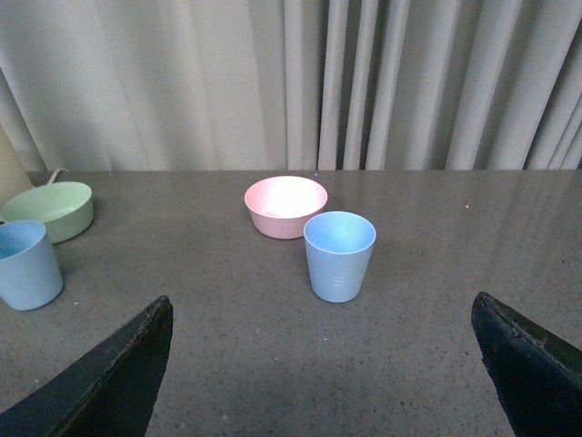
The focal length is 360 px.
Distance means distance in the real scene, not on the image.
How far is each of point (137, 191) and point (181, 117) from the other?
0.511ft

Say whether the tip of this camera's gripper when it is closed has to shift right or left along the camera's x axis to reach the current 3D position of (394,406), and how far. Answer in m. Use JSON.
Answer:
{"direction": "right", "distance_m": 0.080}

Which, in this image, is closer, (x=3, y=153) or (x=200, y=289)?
(x=200, y=289)

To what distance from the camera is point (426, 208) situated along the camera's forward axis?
582mm

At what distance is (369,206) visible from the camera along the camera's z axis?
1.932 ft

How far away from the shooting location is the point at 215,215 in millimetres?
572

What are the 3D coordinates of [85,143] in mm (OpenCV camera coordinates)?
(-399, -154, 699)

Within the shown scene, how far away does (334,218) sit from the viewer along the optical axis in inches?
16.67

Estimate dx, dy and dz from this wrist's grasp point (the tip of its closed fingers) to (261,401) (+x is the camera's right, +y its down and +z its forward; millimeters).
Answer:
(-34, 133, 214)

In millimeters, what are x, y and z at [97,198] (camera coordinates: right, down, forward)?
(-332, -41, 618)

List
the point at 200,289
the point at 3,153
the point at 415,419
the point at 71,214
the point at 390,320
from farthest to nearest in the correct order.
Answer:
1. the point at 3,153
2. the point at 71,214
3. the point at 200,289
4. the point at 390,320
5. the point at 415,419

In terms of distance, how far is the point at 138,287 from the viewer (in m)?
0.436

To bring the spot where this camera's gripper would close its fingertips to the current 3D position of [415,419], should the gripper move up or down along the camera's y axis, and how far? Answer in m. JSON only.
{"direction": "down", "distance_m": 0.141}

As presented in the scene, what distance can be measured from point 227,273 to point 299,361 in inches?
6.10

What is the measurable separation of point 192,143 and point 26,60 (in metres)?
0.301

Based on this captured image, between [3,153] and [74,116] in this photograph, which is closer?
[3,153]

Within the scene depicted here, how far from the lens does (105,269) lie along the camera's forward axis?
463 millimetres

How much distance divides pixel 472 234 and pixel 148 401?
52.6 cm

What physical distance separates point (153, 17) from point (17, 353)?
50.4 cm

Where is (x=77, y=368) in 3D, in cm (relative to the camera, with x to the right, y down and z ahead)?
(-4.2, 2.8, 7.0)

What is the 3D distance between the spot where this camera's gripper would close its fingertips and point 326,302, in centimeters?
31.9

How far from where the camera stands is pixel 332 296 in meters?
0.404

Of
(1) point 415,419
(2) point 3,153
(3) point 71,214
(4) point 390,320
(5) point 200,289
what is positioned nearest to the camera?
(1) point 415,419

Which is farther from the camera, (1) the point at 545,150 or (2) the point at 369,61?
(1) the point at 545,150

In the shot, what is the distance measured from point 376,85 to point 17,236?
1.849ft

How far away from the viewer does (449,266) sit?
0.462 metres

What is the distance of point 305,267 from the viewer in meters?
0.462
